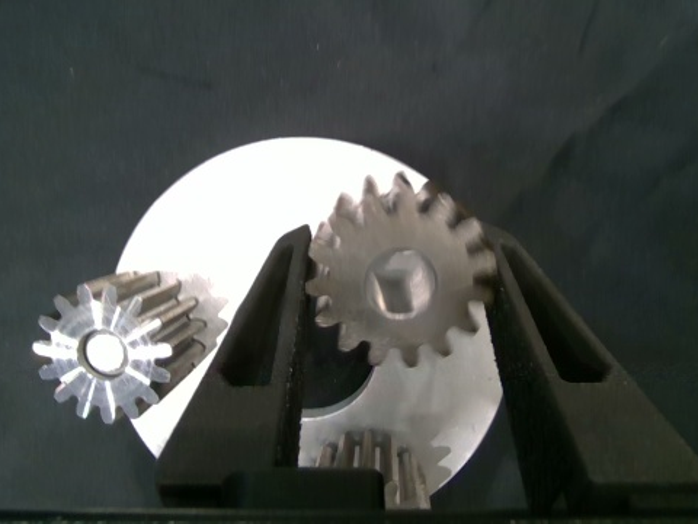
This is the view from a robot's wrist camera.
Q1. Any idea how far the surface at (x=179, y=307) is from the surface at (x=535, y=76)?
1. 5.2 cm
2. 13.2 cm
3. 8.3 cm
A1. 2

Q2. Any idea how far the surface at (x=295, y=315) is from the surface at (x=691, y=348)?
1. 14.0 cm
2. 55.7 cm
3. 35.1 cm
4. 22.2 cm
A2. 1

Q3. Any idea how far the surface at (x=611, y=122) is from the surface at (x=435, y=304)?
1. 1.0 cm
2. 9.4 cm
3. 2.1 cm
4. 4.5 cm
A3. 2

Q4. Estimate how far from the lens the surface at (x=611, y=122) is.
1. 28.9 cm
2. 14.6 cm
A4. 2

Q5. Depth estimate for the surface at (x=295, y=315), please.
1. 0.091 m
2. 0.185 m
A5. 1

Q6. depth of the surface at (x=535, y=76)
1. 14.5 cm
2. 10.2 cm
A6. 1

